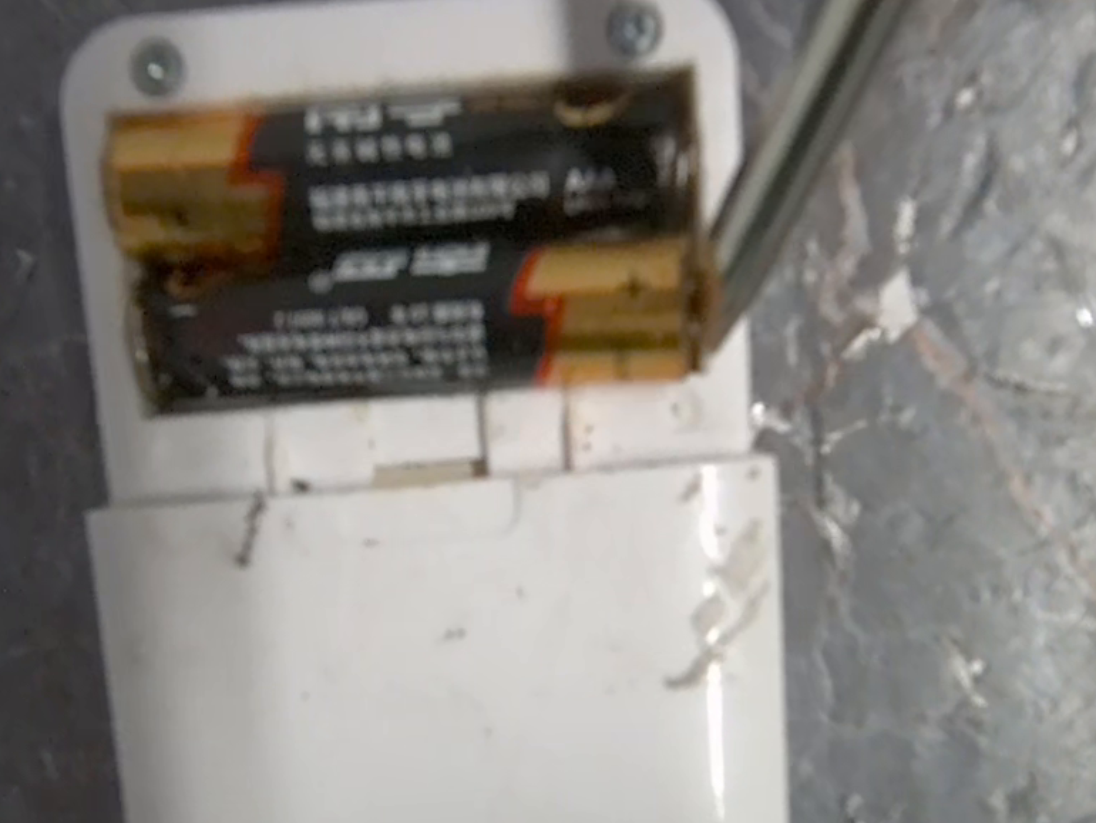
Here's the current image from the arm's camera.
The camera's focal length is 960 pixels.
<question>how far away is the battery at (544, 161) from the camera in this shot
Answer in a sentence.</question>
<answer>The estimated depth of the battery at (544, 161) from the camera is 2.9 inches.</answer>
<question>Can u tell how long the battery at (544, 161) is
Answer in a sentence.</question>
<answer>The physical length of the battery at (544, 161) comes to roughly 1.8 inches.</answer>
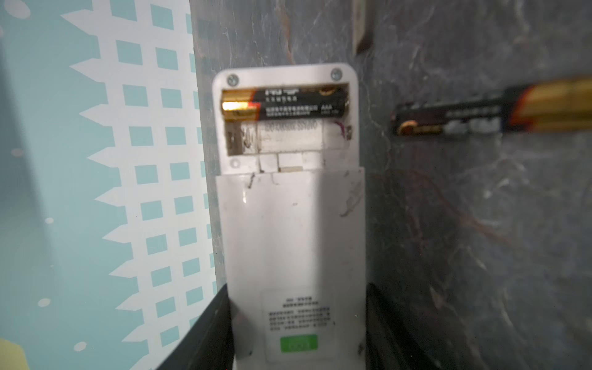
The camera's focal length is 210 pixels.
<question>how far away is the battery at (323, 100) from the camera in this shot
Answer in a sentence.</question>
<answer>The estimated depth of the battery at (323, 100) from the camera is 2.9 inches.</answer>
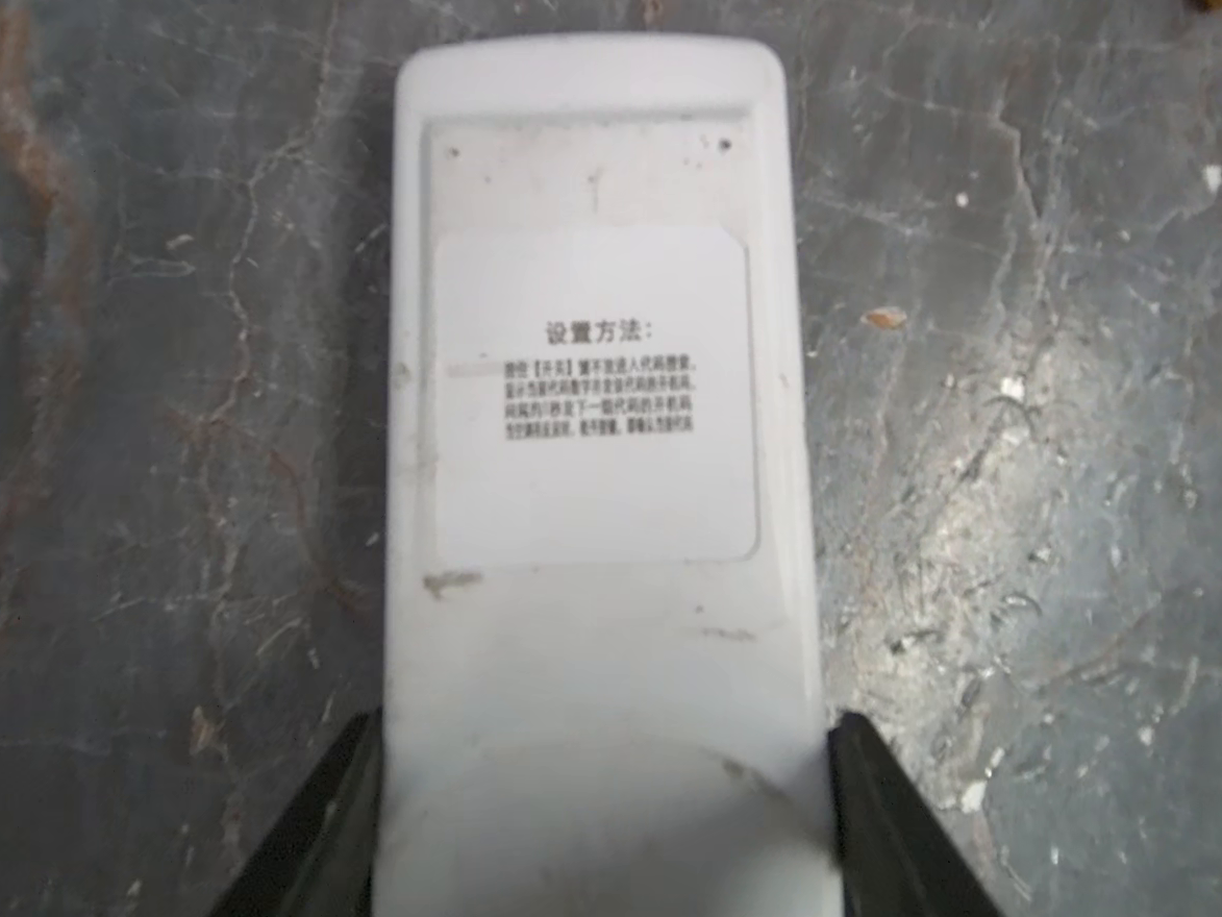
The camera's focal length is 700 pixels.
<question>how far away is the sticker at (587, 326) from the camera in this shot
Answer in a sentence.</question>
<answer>The estimated depth of the sticker at (587, 326) from the camera is 3.5 inches.</answer>
